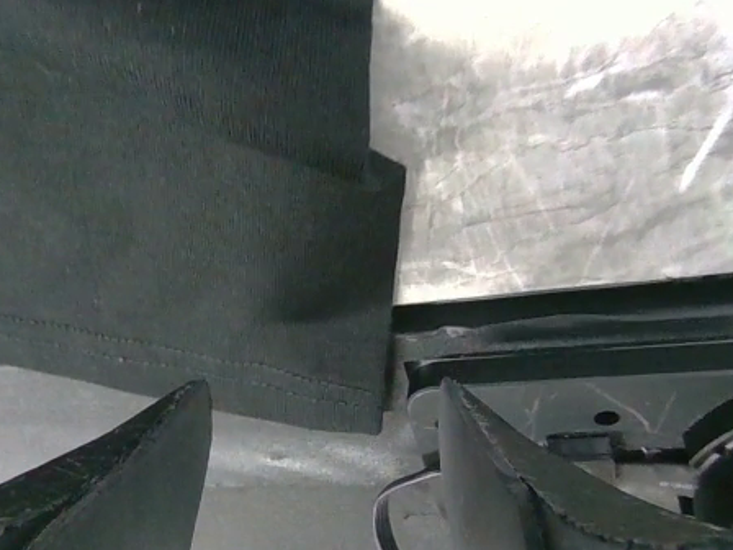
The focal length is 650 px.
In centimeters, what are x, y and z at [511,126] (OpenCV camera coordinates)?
(2.8, -2.8, 12.7)

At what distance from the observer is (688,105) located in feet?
0.391

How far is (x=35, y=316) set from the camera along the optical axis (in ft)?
0.598

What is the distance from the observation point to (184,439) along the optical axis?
122mm

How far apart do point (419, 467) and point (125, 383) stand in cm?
9.5

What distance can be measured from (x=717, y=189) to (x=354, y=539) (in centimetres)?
17.2

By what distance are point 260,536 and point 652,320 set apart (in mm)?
168

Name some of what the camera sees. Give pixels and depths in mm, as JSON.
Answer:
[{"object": "stitched hem", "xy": [138, 342], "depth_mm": 182}]

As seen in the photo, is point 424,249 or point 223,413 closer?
point 424,249

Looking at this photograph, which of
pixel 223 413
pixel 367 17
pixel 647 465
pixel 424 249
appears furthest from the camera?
pixel 223 413

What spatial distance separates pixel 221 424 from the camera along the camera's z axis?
199 mm

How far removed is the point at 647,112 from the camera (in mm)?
121

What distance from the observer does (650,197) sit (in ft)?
0.433

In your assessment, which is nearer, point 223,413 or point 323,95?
point 323,95

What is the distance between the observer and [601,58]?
116mm

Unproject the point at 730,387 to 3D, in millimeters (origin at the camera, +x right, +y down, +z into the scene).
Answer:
(85, 26, 150)

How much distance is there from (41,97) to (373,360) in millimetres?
100

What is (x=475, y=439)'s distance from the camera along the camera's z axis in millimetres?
105
